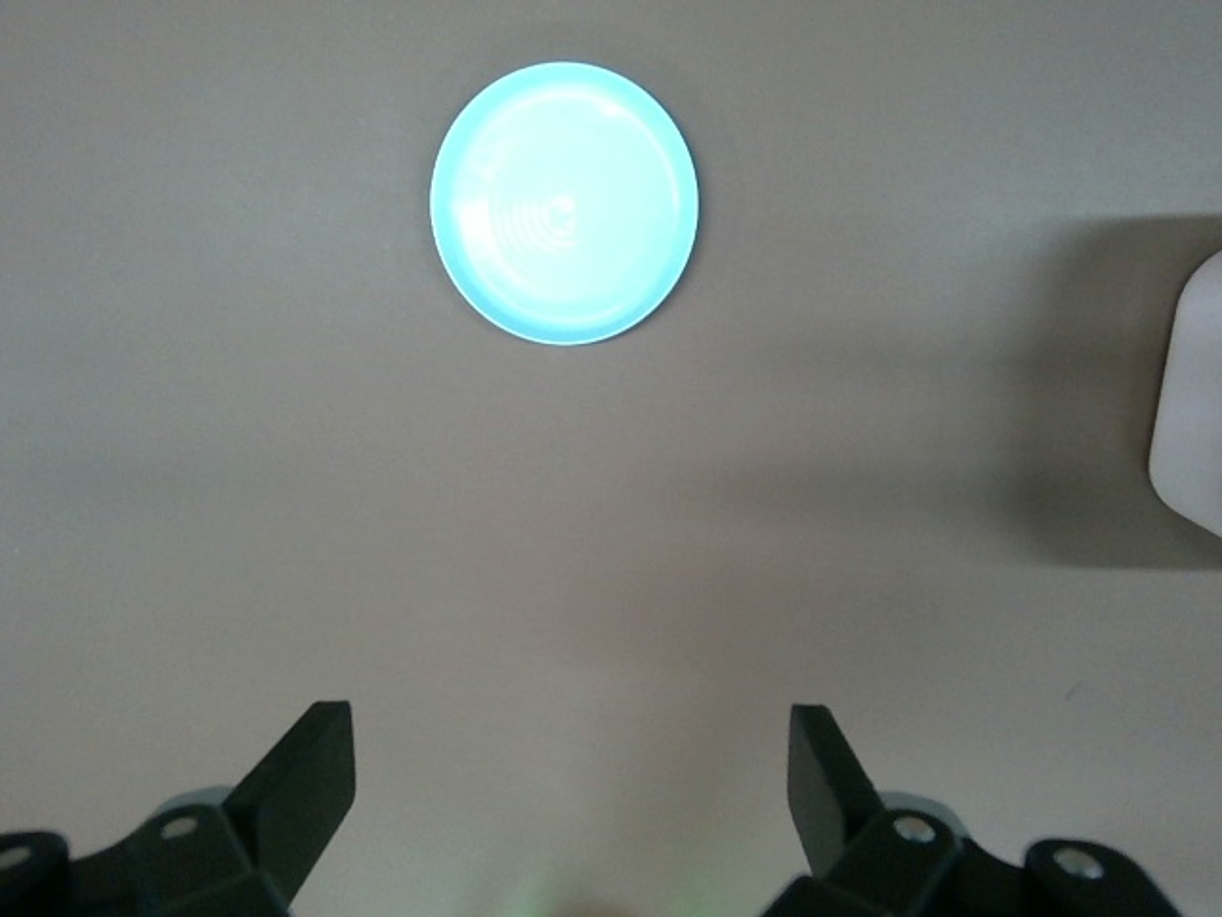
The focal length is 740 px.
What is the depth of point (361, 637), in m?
0.622
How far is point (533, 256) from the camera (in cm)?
53.1
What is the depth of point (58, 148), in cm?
53.5
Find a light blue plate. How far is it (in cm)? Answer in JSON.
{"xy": [564, 199], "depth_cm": 52.1}
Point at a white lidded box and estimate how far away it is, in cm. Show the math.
Location: (1192, 421)
Endpoints: (1183, 283), (1183, 518)
Size in the image = 518 - 283 = 235 px
Real size ≈ 16.2 cm
Depth = focal length × real size / size in the image = 740 × 16.2 / 235 = 51.0 cm
